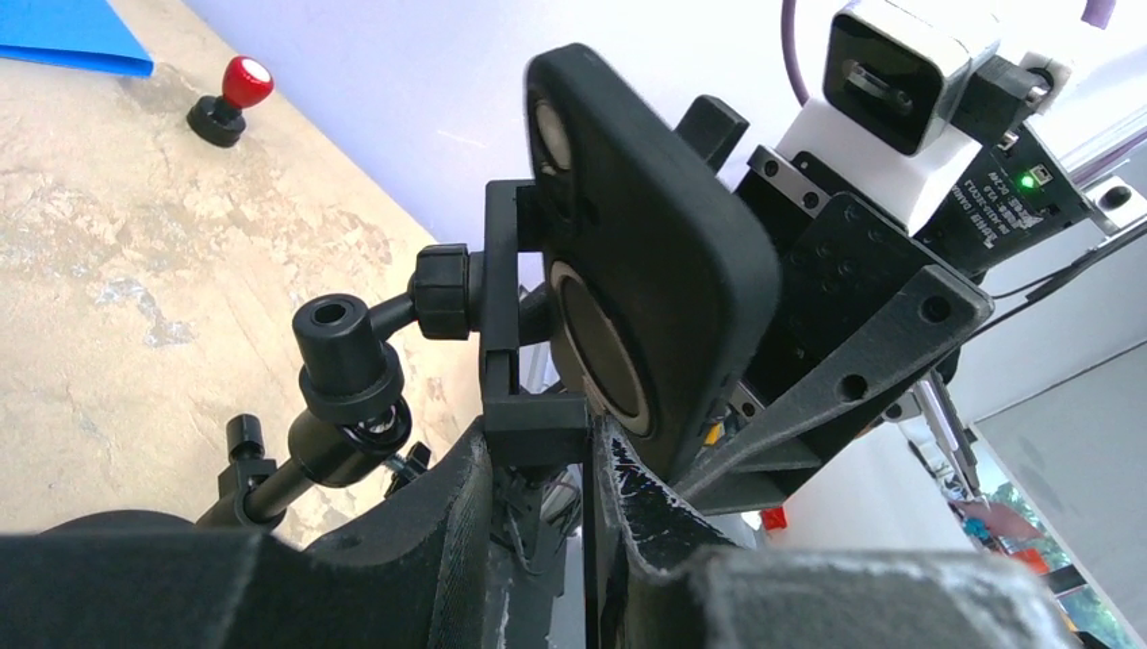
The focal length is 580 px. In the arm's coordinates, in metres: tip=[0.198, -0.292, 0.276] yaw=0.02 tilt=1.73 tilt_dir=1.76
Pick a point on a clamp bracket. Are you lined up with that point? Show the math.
Clamp bracket: at (521, 407)
Going straight down, the gripper lands at: (551, 428)
Offset right in the picture ≈ -0.014 m
Offset up in the picture ≈ -0.007 m (as if seen from straight overhead; perspective puts the point's pixel above the landing spot)
Picture right, in the arm's axes = (cos(yaw), sin(yaw)) = (cos(0.02), sin(0.02)) = (1.000, 0.020)
Picture up, in the arm's axes = (-sin(yaw), cos(yaw)) = (-0.020, 1.000)
Move = offset right · picture right + offset up · picture up = -0.014 · (1.000, 0.020) + (-0.007) · (-0.020, 1.000) = (-0.014, -0.007) m
Target = tip + move = (0.198, -0.292) + (-0.014, -0.007) = (0.184, -0.299) m
Distance to move = √((-0.014)² + (-0.007)²) = 0.016 m
Lined up (within 0.02 m)? 0.016 < 0.02, so yes
